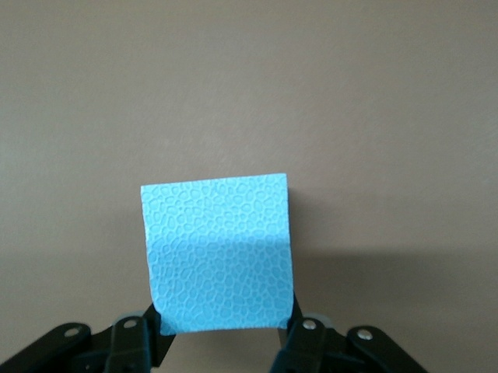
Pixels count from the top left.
What's the range from the camera to the light blue block at (216, 233) in inches? Format: JSON
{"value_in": 4.6}

Would a 0.9 inches slot accommodate the light blue block at (216, 233) widthwise? Format: JSON
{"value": false}

